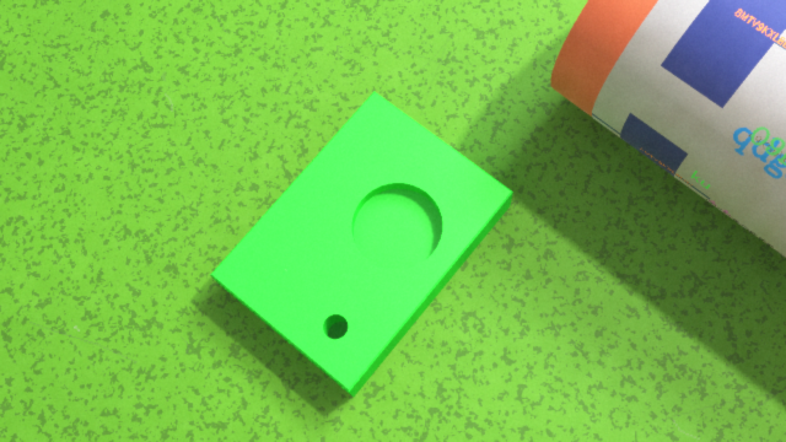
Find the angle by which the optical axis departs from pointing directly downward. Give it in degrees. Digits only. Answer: 18
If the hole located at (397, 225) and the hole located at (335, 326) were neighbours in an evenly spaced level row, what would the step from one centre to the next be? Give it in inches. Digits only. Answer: 1.4
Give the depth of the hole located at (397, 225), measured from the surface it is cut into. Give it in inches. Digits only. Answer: 0.2
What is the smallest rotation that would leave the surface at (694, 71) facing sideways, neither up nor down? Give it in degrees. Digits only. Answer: 48
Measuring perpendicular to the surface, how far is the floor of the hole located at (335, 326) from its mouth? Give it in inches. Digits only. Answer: 0.4
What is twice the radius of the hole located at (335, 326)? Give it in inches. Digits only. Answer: 0.3
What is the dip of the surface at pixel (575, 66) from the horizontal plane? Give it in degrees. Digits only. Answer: 74
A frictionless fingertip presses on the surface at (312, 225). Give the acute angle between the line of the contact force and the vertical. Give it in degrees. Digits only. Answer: 0
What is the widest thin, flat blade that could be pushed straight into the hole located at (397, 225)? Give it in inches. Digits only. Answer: 1.1
